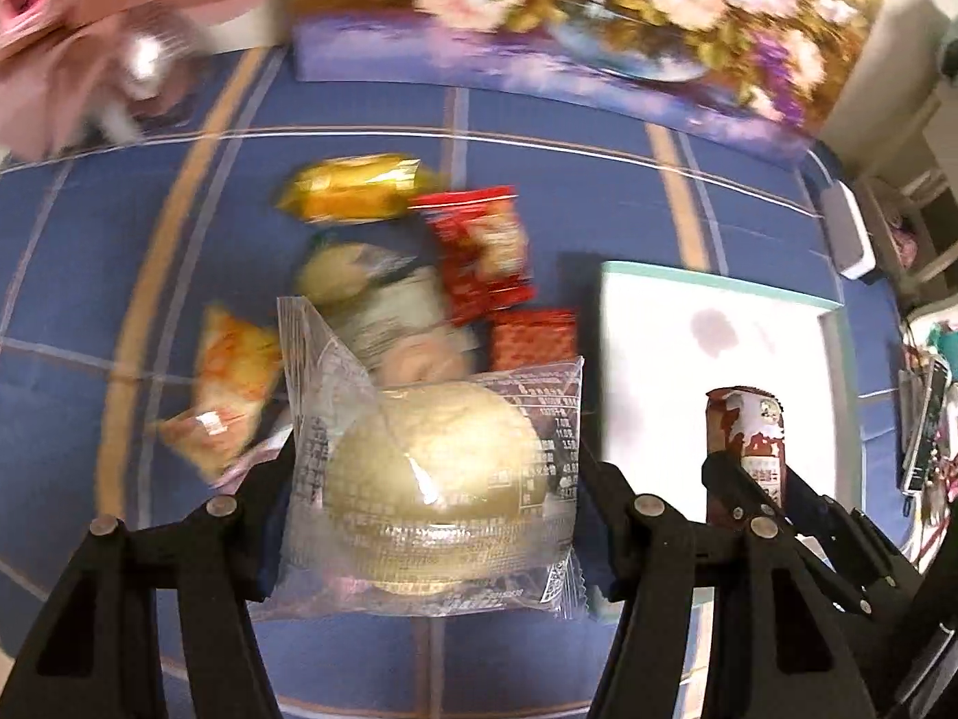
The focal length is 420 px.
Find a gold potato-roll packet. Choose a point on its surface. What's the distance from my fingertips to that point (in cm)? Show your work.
Where the fingertips would meet: at (429, 424), depth ≈ 13.1 cm
Gold potato-roll packet: at (350, 189), depth ≈ 25.9 cm
Forward = object depth − fingertip depth = 25.9 − 13.1 = 12.8 cm
Right of the fingertips ≈ -5.1 cm
Down from the fingertips ≈ -11.5 cm
Distance = √(forward² + right² + down²) = √(12.8² + (-5.1)² + (-11.5)²) = 17.9 cm
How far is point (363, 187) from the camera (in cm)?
26.0
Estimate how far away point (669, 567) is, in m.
0.05
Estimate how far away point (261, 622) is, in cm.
19.5
